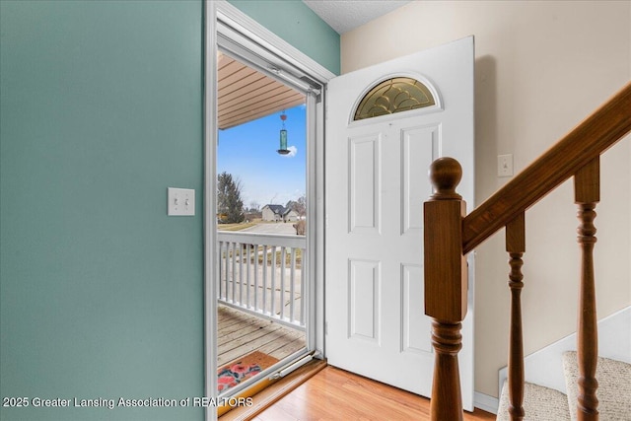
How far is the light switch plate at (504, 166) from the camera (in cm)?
164.4
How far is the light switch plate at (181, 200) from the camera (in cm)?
129.0
